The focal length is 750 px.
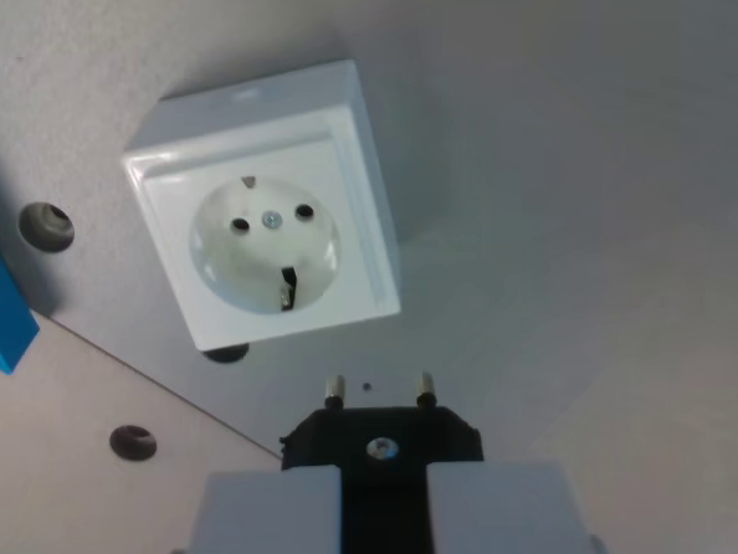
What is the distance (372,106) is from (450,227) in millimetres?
48

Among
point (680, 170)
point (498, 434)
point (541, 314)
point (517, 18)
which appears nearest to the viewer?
point (517, 18)

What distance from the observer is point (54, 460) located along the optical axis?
294mm

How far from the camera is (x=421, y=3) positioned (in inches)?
8.64

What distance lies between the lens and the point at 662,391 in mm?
282

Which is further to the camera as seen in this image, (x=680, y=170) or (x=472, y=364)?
(x=472, y=364)

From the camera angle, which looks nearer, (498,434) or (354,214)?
(354,214)

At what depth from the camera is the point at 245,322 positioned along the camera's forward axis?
0.21 metres

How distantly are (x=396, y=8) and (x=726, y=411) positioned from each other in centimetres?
19.1

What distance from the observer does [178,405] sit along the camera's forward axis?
283mm

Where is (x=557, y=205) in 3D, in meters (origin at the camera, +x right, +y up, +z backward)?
(0.061, 0.023, -0.248)

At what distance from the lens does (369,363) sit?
0.903 feet

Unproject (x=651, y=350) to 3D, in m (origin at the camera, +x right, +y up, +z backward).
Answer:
(0.101, -0.026, -0.273)

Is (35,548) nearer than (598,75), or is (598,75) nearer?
(598,75)

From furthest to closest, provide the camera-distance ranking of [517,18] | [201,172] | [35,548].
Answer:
1. [35,548]
2. [517,18]
3. [201,172]

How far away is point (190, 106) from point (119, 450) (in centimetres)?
14.4

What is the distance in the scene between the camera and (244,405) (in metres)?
0.28

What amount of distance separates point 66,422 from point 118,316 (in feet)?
0.17

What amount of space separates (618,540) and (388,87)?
8.33 inches

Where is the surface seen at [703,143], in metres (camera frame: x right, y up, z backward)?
(0.104, 0.042, -0.239)

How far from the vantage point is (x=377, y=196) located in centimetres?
20.9

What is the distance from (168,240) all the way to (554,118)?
122 millimetres

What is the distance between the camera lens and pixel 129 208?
0.25 m
